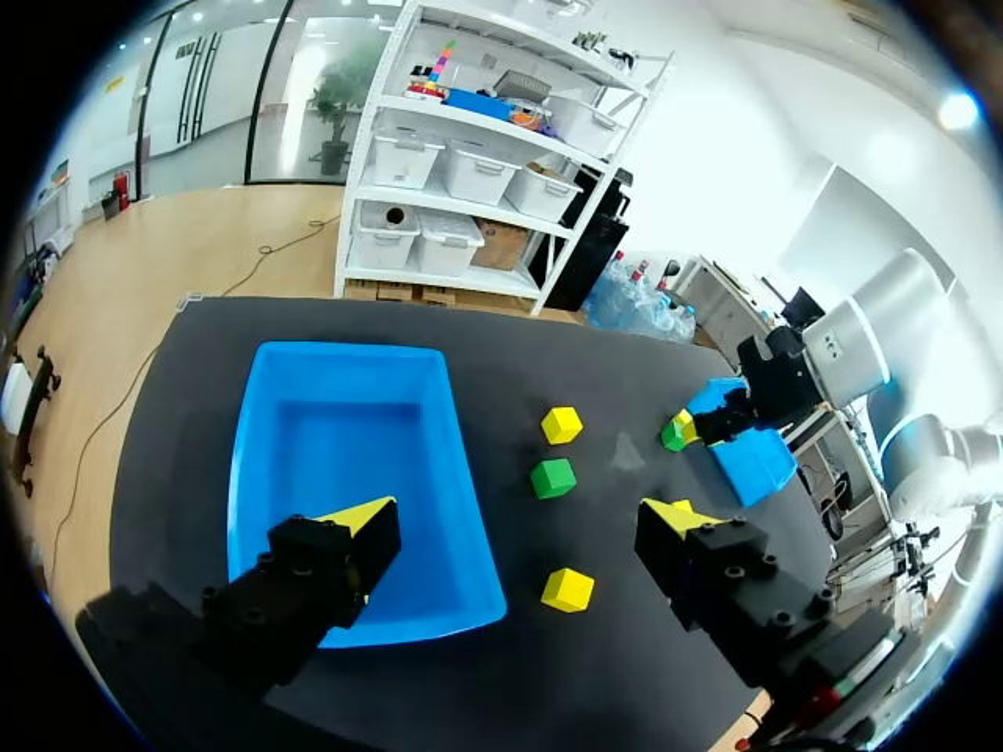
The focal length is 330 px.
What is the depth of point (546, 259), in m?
1.86
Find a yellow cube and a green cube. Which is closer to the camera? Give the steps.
Yellow cube: pixel (569, 588), depth: about 23.1 cm
Green cube: pixel (552, 477), depth: about 30.4 cm
Compare the depths: 23.1 < 30.4
Answer: yellow cube
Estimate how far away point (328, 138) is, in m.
1.77
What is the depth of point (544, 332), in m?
0.51
